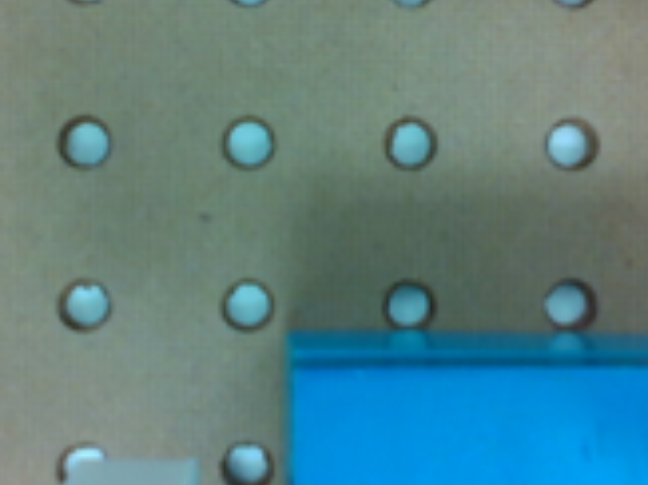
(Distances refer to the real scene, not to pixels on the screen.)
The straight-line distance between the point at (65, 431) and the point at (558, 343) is 76mm.
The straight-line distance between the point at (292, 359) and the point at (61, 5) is 65mm.
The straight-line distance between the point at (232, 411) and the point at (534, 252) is 54mm.
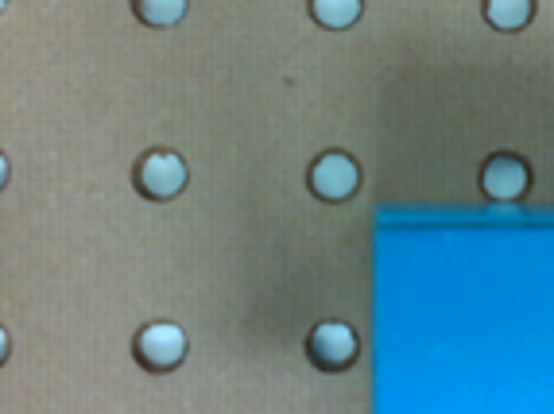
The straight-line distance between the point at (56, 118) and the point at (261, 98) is 30mm.
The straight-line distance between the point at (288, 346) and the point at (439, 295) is 39mm.
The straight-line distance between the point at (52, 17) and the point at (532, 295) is 80mm.
